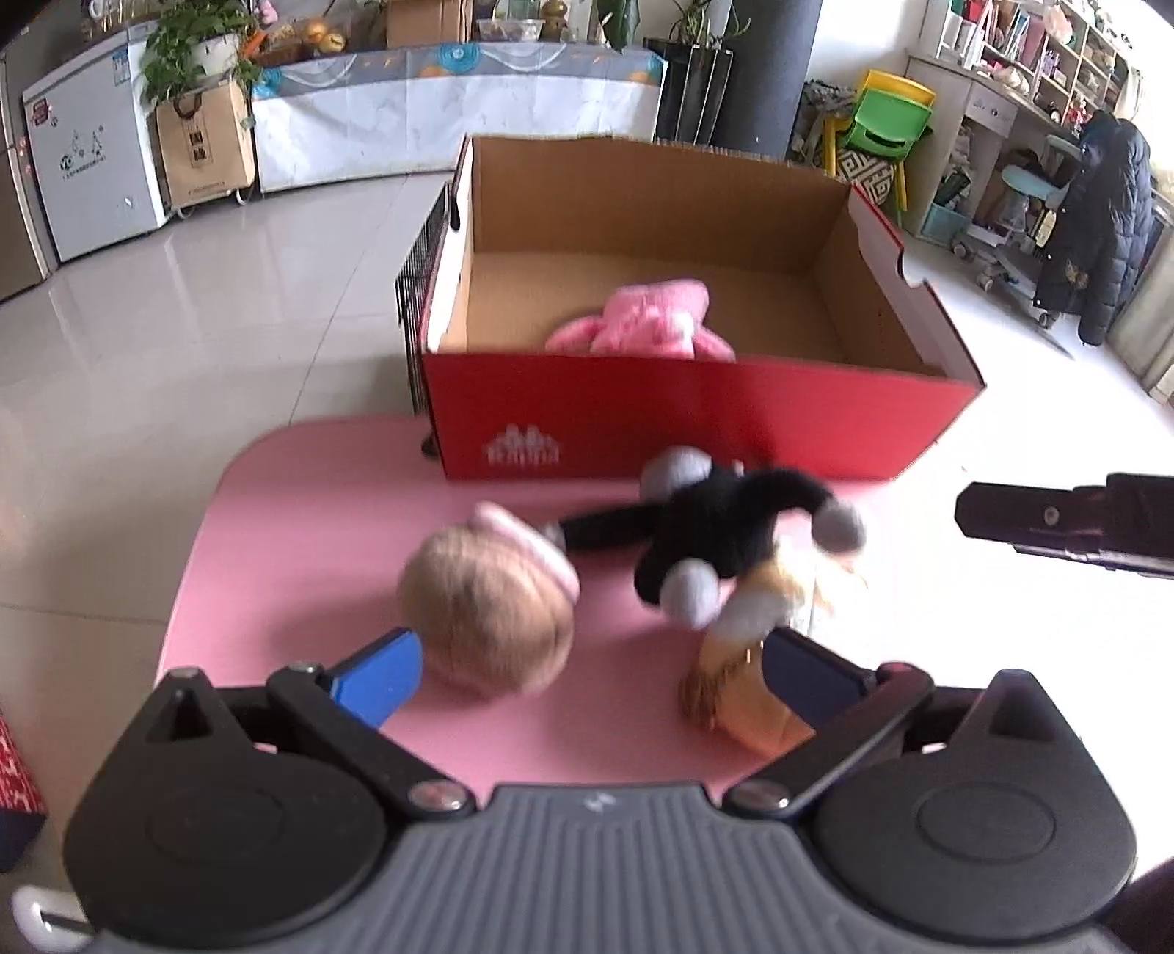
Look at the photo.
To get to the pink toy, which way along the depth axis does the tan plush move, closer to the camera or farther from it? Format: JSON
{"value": "farther"}
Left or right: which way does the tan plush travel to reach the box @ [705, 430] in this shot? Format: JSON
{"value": "right"}
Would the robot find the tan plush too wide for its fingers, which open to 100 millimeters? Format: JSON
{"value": false}
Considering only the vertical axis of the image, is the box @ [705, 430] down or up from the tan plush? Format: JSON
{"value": "up"}
